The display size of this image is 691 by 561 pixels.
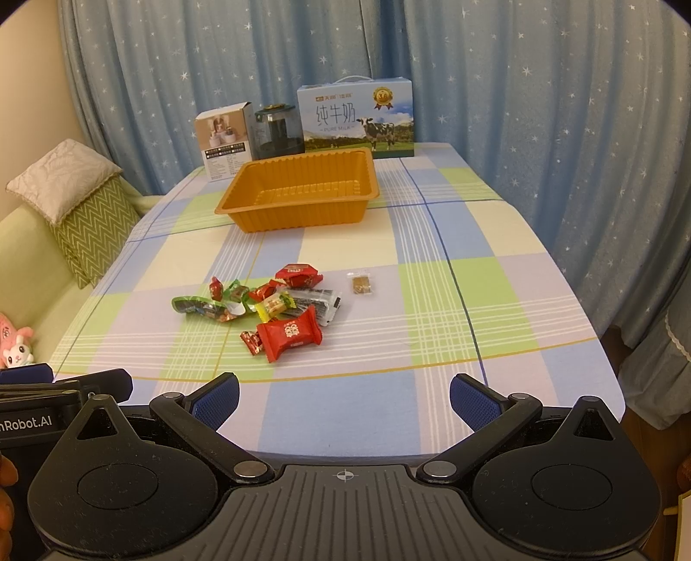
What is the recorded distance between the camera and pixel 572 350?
0.304 metres

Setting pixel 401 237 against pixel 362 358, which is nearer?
pixel 362 358

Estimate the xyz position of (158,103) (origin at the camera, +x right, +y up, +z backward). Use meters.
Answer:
(-0.809, 0.849, -1.056)

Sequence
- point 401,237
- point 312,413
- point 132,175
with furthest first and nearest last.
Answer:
1. point 132,175
2. point 401,237
3. point 312,413

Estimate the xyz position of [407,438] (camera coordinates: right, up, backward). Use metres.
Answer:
(0.057, -0.127, -0.268)

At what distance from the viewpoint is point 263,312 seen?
14.83 inches

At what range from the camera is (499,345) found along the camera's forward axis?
1.079 feet

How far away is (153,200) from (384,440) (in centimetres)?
146.6

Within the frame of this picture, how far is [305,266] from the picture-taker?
0.396 meters

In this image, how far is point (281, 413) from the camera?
30.0 centimetres

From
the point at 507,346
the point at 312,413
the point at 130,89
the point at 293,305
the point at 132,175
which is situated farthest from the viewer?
the point at 132,175

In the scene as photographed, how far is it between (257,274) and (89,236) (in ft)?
3.628

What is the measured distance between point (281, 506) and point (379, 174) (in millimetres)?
712

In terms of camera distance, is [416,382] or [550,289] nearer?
[416,382]

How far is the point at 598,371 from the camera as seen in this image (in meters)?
0.276

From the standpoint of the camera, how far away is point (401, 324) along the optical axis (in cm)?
37.1

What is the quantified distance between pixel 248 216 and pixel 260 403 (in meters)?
0.330

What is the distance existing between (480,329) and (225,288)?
351mm

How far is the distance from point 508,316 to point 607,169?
91.7 cm

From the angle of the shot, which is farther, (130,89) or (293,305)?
(130,89)

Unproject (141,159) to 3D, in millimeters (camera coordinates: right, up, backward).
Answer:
(-997, 683, -1262)

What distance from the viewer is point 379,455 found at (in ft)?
0.853

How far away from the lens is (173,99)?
101.0cm
